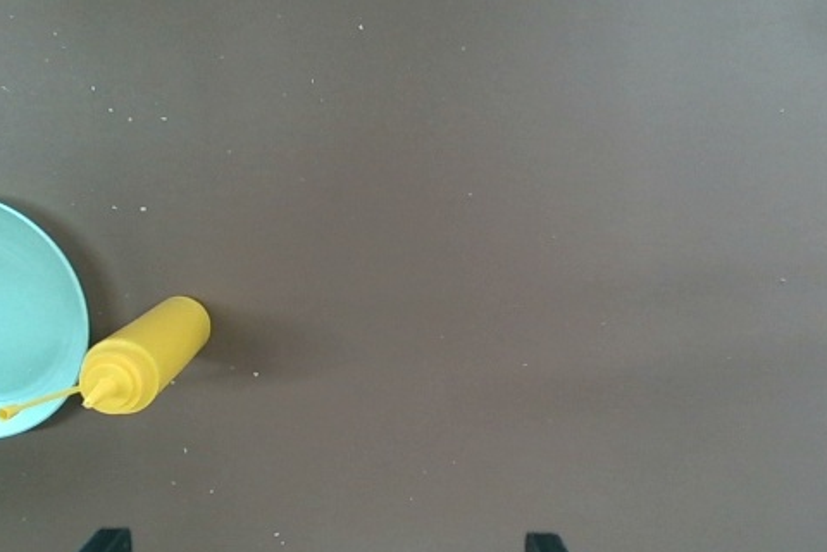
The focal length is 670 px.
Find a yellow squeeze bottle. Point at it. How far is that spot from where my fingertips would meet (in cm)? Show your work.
Where the fingertips would meet: at (336, 547), depth ≈ 16.4 cm
Yellow squeeze bottle: at (128, 366), depth ≈ 39.0 cm
Ahead = object depth - fingertip depth = 39.0 - 16.4 = 22.6 cm
Right of the fingertips ≈ -13.7 cm
Down from the fingertips ≈ -2.4 cm
Total distance = √(ahead² + right² + down²) = √(22.6² + (-13.7)² + (-2.4)²) = 26.5 cm
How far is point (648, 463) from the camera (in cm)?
55.6
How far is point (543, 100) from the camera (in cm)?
49.6
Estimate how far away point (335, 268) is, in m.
0.524
